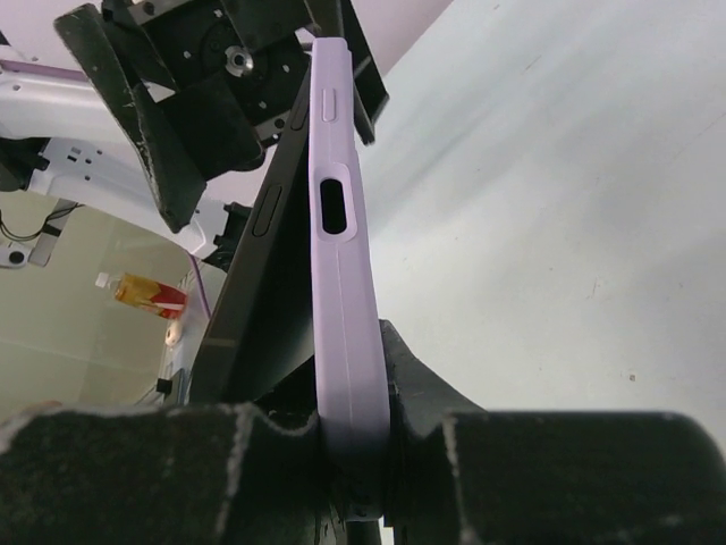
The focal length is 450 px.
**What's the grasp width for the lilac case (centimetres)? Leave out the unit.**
1.2

